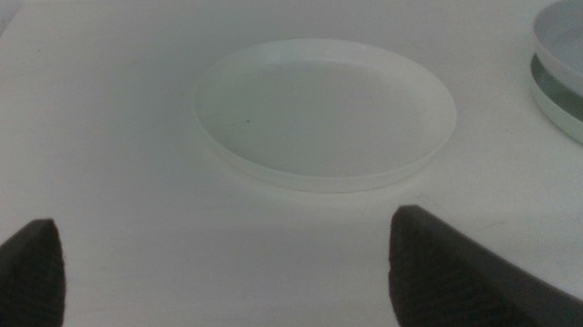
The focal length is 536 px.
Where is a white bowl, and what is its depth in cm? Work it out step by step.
Pixel: (327, 114)
Endpoints: (196, 116), (456, 116)
Size in the image = 456 − 196 = 260 px
Physical size ≈ 18.4 cm
Depth = focal length × physical size / size in the image = 536 × 18.4 / 260 = 37.9 cm
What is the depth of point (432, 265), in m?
0.098
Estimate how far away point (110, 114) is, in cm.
42.3
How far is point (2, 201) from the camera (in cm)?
34.3
